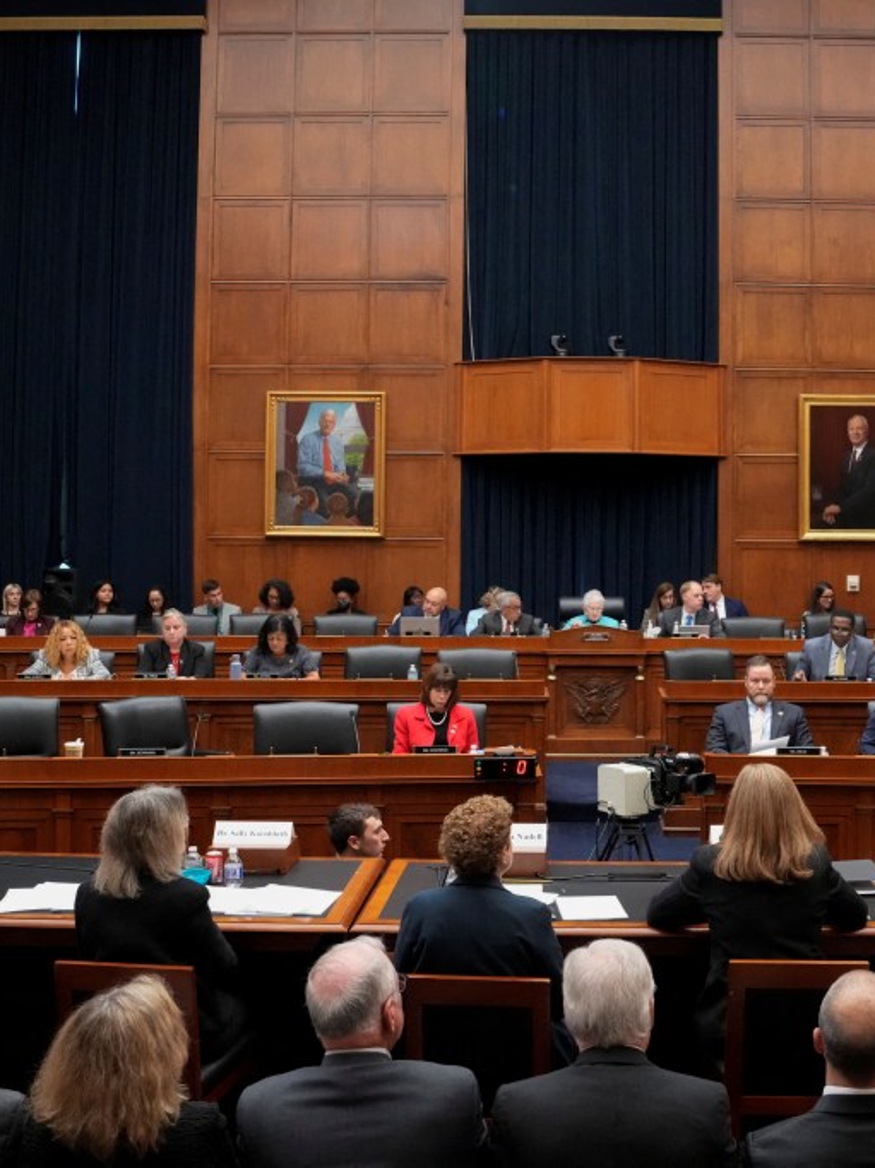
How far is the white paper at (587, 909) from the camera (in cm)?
421.9
